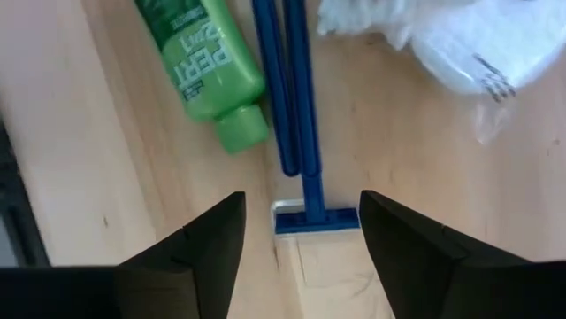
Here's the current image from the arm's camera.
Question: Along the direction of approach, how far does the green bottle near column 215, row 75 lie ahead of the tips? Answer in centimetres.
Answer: 2.7 centimetres

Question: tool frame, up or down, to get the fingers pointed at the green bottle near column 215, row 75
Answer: up

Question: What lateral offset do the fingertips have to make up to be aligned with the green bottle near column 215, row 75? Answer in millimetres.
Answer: 38 millimetres left

